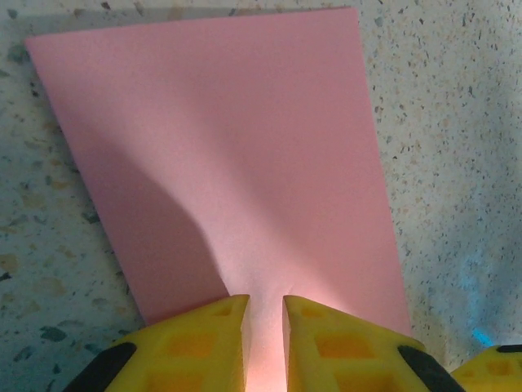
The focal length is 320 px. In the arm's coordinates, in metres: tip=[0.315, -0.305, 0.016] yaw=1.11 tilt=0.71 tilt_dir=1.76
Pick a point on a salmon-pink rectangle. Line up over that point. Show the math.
Salmon-pink rectangle: pixel (229, 156)
Spot straight below the gripper: (257, 307)
Gap right in the image ≈ -0.009 m
Gap up in the image ≈ 0.046 m
Image right, in the arm's axes = (cos(yaw), sin(yaw)) = (cos(1.11), sin(1.11)) = (0.445, 0.896)
Image up, in the arm's axes = (-sin(yaw), cos(yaw)) = (-0.896, 0.445)
Move = gap right × image right + gap up × image up = -0.009 × (0.445, 0.896) + 0.046 × (-0.896, 0.445) = (-0.045, 0.012) m
Goal = tip + move = (0.315, -0.305) + (-0.045, 0.012) = (0.270, -0.293) m
Distance to move = √((-0.045)² + 0.012²) = 0.047 m
Lined up to begin with (within 0.02 m)? 0.047 ≥ 0.02, so no
